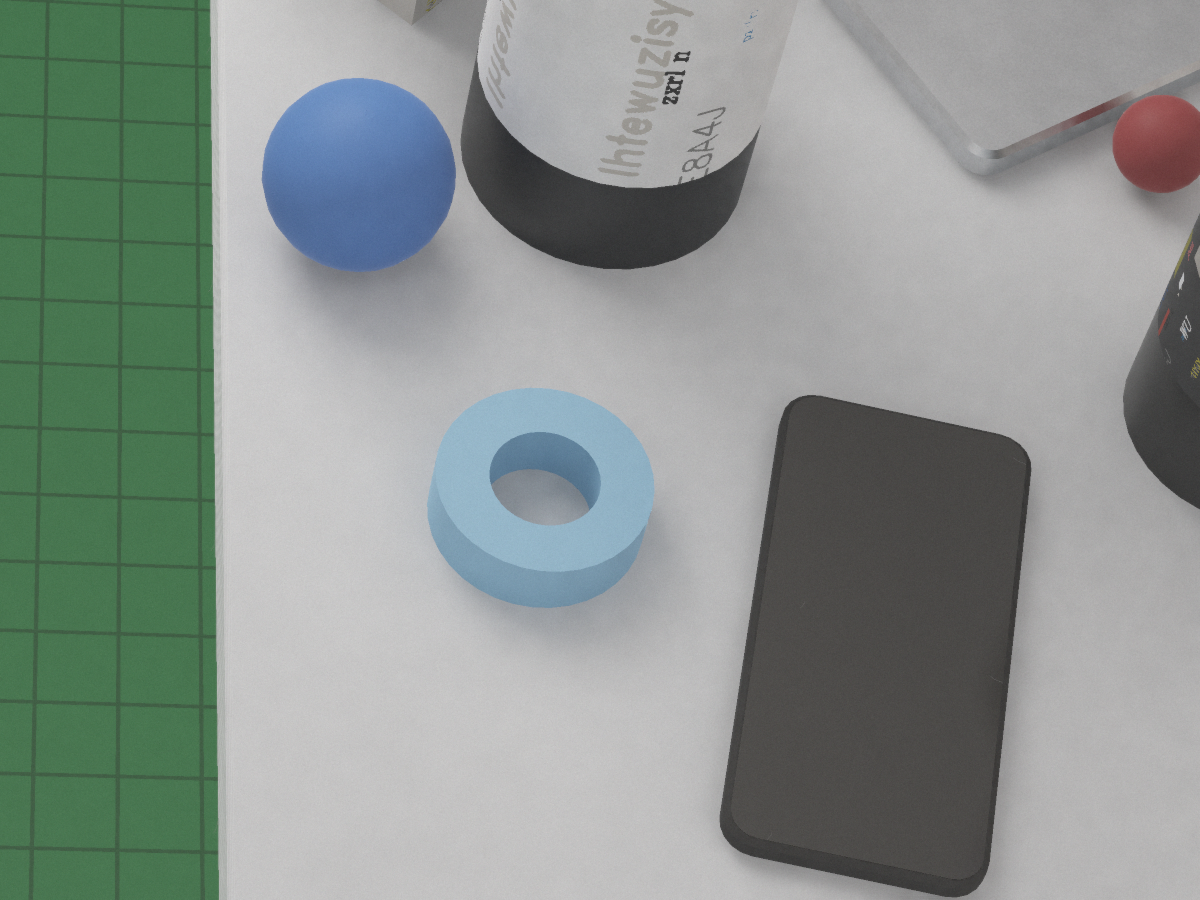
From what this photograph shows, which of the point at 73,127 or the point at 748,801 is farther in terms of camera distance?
the point at 73,127

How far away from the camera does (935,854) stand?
1147 millimetres

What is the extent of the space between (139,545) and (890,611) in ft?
3.34

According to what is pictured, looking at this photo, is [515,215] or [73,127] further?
[73,127]

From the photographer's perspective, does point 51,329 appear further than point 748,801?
Yes

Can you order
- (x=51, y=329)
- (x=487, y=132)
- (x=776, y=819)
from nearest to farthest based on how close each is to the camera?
1. (x=776, y=819)
2. (x=487, y=132)
3. (x=51, y=329)

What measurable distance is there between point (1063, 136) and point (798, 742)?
246 millimetres

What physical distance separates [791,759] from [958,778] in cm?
4.7

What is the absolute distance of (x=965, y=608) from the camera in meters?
1.20

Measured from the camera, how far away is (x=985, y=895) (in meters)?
1.15

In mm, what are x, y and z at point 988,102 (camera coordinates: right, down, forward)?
(121, -108, 1300)

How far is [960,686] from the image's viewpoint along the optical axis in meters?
1.18

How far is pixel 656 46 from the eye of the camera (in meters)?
1.17

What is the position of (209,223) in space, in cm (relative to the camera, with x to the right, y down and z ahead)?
(-21.3, -12.4, 228.2)

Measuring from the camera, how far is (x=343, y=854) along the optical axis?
1128mm

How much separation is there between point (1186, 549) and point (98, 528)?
102.5 centimetres

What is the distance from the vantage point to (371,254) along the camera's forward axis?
121.0 cm

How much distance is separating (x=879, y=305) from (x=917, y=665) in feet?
0.44

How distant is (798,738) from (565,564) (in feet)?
0.27

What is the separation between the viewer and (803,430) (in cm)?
122.2

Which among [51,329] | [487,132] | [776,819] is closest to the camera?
[776,819]

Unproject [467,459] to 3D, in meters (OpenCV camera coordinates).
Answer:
(-0.038, 0.003, 1.184)

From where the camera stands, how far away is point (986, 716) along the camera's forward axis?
1.18 metres
